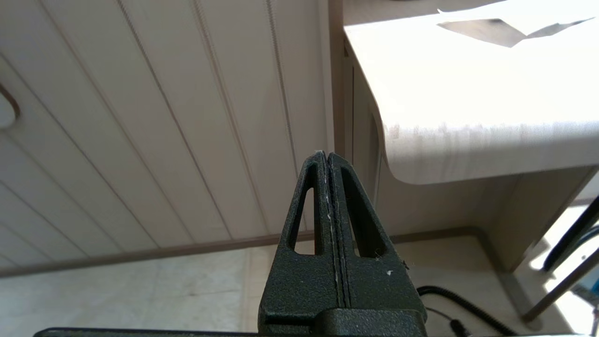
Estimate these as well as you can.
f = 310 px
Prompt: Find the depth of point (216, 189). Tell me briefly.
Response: The depth at point (216, 189) is 0.886 meters.

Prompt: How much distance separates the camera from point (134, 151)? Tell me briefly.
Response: Looking through the camera, point (134, 151) is about 0.761 meters away.

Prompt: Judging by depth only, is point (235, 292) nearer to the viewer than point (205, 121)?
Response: No

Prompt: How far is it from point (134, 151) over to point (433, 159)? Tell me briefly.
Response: Between point (134, 151) and point (433, 159), the distance is 0.726 meters.

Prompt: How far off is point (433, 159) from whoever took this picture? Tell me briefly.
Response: The camera is separated from point (433, 159) by 0.275 meters.

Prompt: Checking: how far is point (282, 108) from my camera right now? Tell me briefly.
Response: Looking through the camera, point (282, 108) is about 0.671 meters away.

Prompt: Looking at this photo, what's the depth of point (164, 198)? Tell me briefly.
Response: The camera is separated from point (164, 198) by 0.903 meters.

